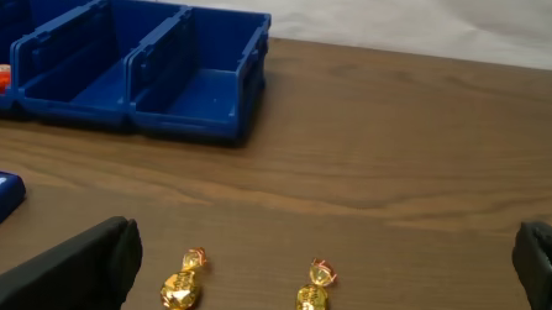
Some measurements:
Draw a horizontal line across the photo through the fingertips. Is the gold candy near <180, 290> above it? No.
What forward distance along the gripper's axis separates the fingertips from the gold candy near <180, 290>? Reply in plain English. That'd be 0.085 m.
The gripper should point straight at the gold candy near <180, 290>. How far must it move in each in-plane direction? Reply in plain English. Adjust 0.094 m left and 0.146 m down.
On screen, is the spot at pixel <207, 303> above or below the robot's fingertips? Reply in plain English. The spot at pixel <207, 303> appears below the robot's fingertips in the photo.
